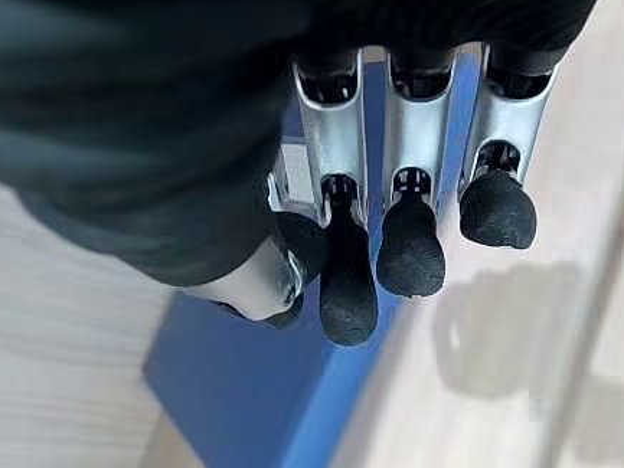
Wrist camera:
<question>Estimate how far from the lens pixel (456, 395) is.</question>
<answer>approx. 26.5 cm</answer>
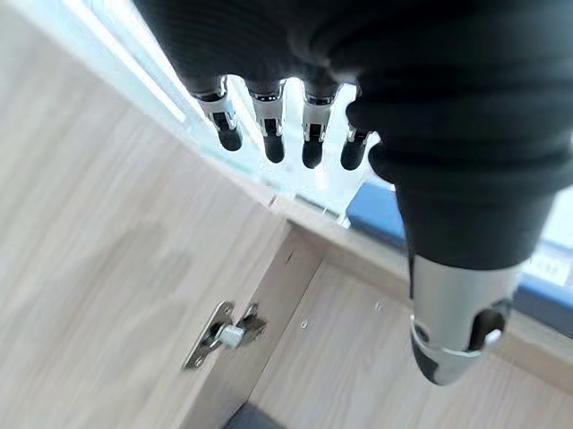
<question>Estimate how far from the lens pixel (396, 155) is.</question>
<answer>approx. 6.1 cm</answer>
